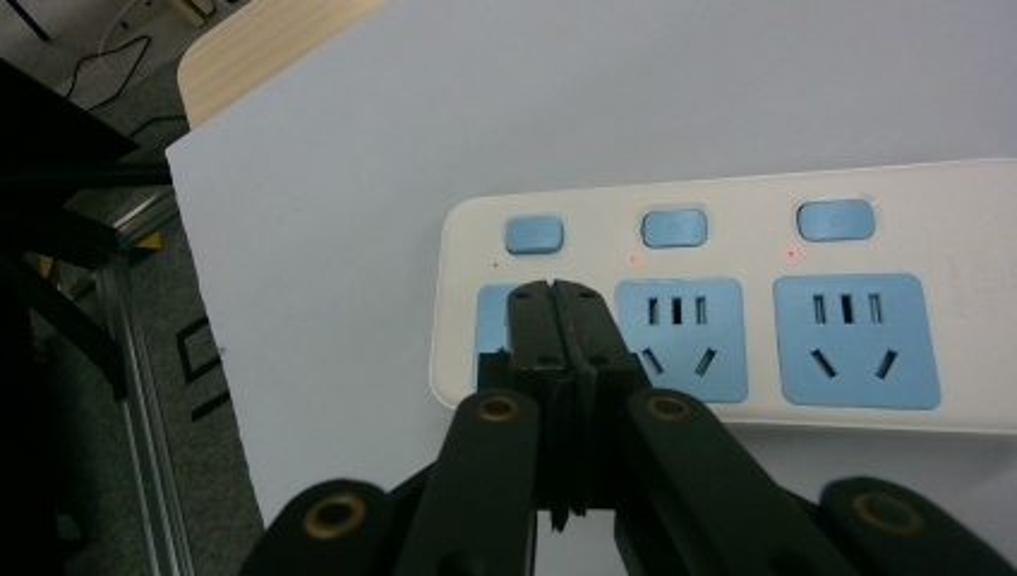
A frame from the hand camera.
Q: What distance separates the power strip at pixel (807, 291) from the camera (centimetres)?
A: ~13.7 cm.
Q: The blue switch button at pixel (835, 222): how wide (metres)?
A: ~0.011 m.
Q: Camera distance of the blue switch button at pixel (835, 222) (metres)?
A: ~0.140 m.
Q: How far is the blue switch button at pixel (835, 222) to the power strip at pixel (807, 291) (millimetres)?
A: ~21 mm.
